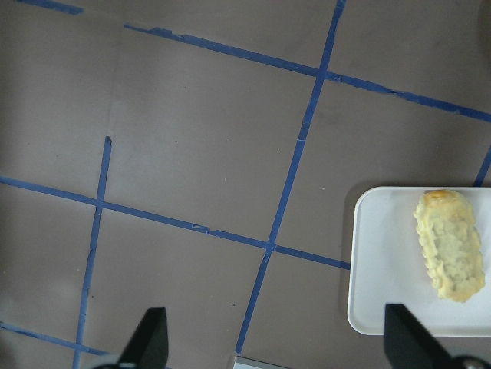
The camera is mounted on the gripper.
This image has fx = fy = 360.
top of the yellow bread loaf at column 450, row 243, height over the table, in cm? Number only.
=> 4.3
